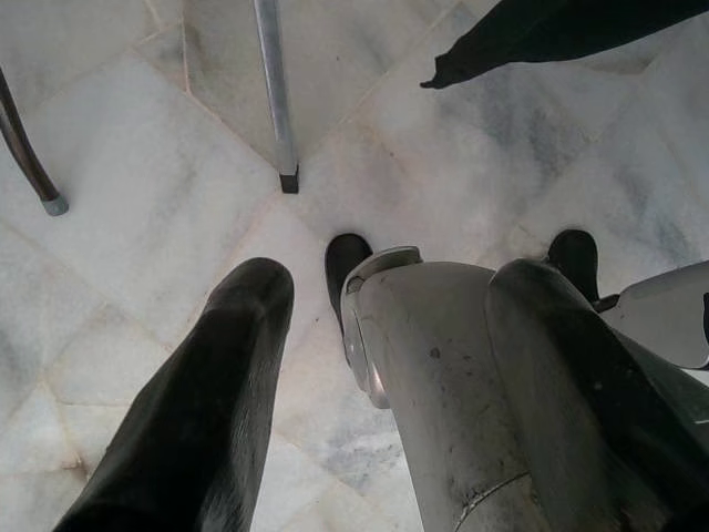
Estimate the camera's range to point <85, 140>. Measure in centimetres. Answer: It's 58 centimetres away.
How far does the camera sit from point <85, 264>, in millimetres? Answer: Its depth is about 597 millimetres.
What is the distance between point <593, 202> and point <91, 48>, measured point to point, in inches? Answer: Around 28 inches, point to point.
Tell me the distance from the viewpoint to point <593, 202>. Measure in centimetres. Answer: Looks like 64 centimetres.
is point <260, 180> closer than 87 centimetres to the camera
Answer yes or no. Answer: Yes.
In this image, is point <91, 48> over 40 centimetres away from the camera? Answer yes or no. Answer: Yes.
